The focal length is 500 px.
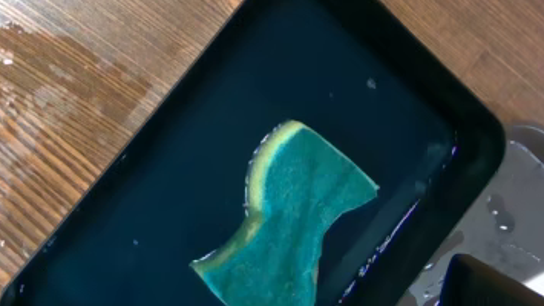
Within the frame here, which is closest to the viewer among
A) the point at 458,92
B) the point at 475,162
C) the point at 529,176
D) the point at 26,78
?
the point at 26,78

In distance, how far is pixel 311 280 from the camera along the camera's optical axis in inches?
11.85

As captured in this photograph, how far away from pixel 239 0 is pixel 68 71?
0.366ft

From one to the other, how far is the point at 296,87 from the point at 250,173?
0.062 metres

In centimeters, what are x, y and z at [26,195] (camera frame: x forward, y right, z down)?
(27.2, -14.1, 2.5)

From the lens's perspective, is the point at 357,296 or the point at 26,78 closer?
the point at 26,78

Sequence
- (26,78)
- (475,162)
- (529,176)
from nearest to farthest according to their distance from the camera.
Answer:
1. (26,78)
2. (475,162)
3. (529,176)

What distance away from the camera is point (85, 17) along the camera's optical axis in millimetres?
269

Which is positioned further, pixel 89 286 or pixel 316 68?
pixel 316 68

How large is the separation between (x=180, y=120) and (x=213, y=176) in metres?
0.041

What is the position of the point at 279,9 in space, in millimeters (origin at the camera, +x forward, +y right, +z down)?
(303, 4, -88)

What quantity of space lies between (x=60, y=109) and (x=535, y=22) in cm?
32.7

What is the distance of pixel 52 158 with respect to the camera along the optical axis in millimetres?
274

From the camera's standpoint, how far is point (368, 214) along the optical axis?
0.340 metres

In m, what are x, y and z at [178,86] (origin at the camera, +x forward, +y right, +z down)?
(0.290, -0.056, -0.040)

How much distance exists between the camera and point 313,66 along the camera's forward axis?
1.034 ft

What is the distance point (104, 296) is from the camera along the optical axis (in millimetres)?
292

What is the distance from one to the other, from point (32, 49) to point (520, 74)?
326 millimetres

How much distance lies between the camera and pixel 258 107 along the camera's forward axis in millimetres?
308

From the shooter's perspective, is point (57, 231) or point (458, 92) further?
point (458, 92)

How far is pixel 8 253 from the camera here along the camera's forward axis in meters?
0.273

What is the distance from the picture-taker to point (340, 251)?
33.7 cm

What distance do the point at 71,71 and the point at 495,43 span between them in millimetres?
285
